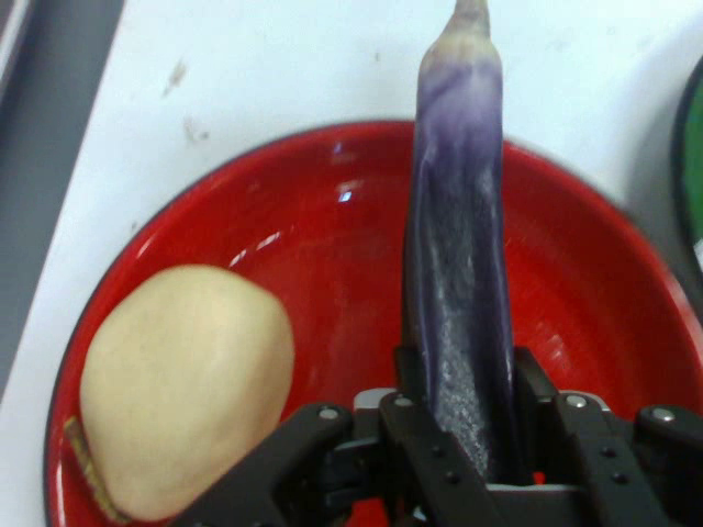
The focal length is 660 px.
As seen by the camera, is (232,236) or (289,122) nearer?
(232,236)

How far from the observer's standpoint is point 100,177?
12.87 inches

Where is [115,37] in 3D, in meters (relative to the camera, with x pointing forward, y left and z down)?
(0.358, 0.126, -0.120)

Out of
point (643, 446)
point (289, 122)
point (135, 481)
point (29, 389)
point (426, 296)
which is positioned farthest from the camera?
point (289, 122)

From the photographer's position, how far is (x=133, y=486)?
23.1cm

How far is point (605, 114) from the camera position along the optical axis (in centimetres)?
30.8

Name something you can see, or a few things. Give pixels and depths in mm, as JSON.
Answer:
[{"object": "eggplant", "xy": [460, 254], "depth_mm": 176}, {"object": "potato", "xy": [181, 383], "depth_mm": 226}, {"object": "red plate", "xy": [615, 287], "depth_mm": 263}]

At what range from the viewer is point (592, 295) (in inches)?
10.66

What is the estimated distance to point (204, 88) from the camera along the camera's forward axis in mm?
339

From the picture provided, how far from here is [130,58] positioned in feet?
1.15

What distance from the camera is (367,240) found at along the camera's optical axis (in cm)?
29.7

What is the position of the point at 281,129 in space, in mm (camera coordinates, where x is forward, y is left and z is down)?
(325, 34, -66)

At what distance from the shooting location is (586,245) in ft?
0.88

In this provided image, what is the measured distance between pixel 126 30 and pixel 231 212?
141 mm

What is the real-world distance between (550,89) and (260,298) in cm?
17.4

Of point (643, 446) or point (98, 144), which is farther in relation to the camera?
point (98, 144)

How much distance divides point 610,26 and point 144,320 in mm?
256

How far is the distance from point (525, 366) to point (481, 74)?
81mm
